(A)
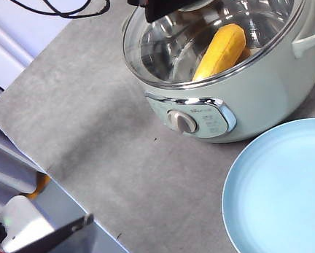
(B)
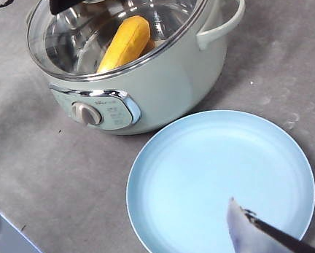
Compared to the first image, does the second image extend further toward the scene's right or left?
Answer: Right
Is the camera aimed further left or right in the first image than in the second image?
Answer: Left
